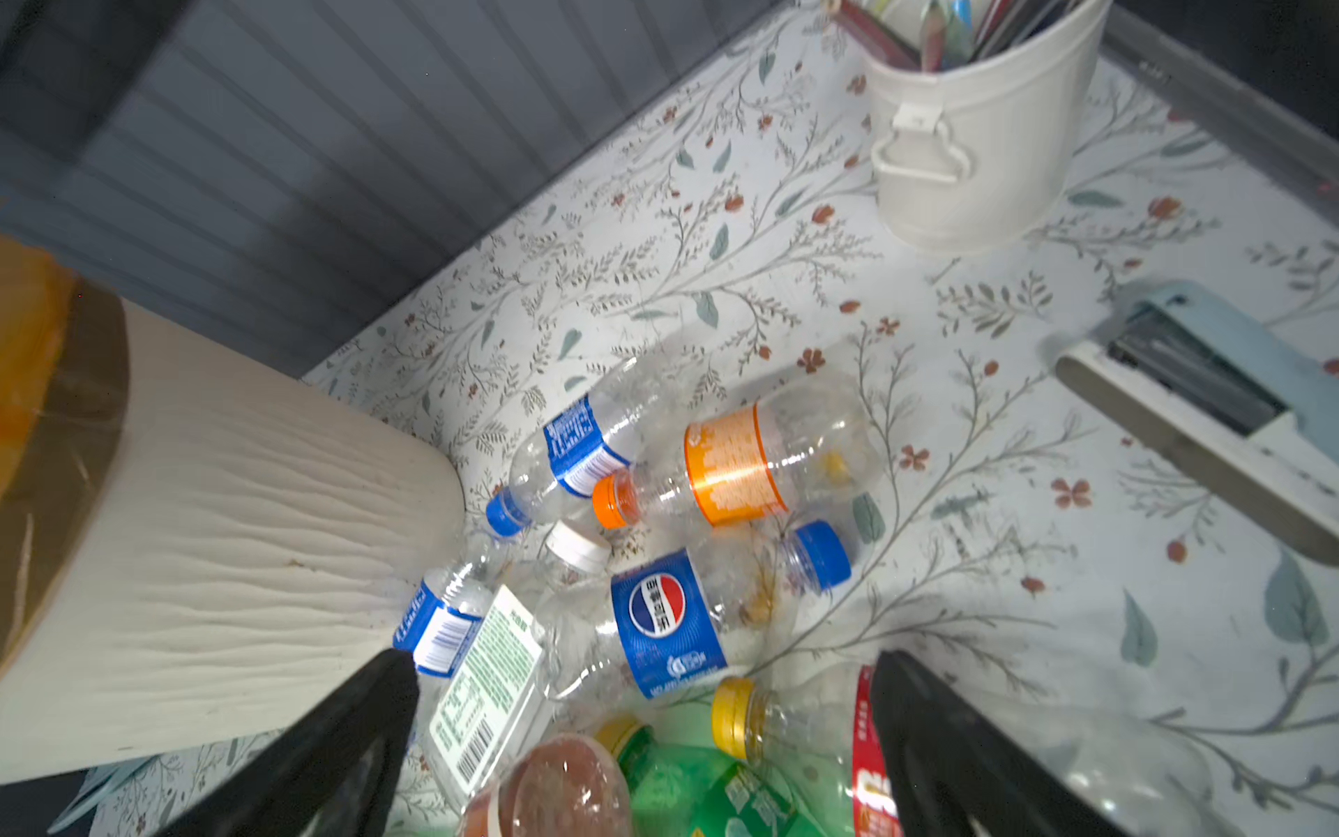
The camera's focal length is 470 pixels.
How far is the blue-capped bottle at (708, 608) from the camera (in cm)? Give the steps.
True size ≈ 15.8 cm
Opposite edges: (546, 657), (850, 566)
Apparent size = sqrt((850 - 546)^2 + (657 - 566)^2) = 317 px
Depth = focal length * true size / apparent size = 470 * 15.8 / 317 = 23.4 cm
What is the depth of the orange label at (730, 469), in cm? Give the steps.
True size ≈ 4.0 cm
Opposite edges: (690, 482), (767, 459)
Apparent size = sqrt((767 - 690)^2 + (482 - 459)^2) = 80 px
Depth = focal length * true size / apparent size = 470 * 4.0 / 80 = 23.5 cm
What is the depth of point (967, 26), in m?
0.19
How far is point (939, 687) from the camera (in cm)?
7.8
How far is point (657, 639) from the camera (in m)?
0.21
